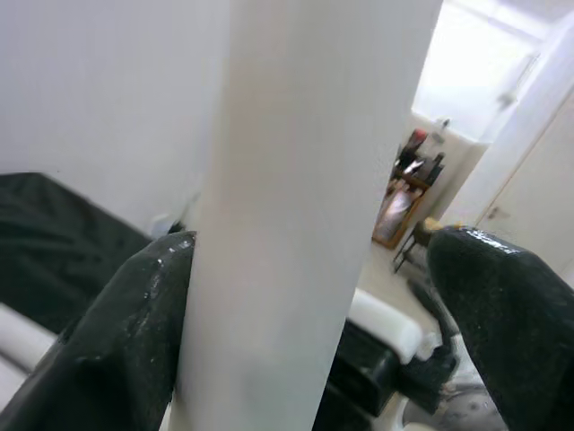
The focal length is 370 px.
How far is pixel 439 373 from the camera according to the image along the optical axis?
0.394ft

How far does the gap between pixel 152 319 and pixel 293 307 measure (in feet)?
0.082

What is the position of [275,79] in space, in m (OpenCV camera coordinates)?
(-0.002, -0.021, 0.057)

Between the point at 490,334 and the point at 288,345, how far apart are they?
0.043m

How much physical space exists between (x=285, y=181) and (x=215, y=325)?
2.9 centimetres

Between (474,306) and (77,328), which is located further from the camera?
(474,306)

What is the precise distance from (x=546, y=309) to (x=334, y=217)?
0.129 feet

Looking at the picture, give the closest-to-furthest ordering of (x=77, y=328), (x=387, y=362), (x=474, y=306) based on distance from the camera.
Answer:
(x=77, y=328), (x=474, y=306), (x=387, y=362)

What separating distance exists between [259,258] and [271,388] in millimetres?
26

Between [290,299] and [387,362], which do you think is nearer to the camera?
[290,299]

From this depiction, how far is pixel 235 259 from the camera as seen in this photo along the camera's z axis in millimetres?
63

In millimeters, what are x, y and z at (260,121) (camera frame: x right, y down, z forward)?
(-5, -15, 58)

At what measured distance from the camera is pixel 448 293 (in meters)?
0.093

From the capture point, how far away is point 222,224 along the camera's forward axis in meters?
0.064

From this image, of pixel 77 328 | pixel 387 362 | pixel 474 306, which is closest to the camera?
pixel 77 328

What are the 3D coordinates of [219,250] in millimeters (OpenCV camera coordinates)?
(-13, 6, 64)

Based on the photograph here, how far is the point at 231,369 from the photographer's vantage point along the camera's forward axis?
6.7 cm

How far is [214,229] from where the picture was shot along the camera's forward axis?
0.214 ft

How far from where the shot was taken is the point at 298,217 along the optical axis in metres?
0.061

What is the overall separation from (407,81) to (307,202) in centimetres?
2.7

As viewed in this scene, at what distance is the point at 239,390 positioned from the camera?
6.8 cm

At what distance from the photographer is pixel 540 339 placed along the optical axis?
2.43 inches
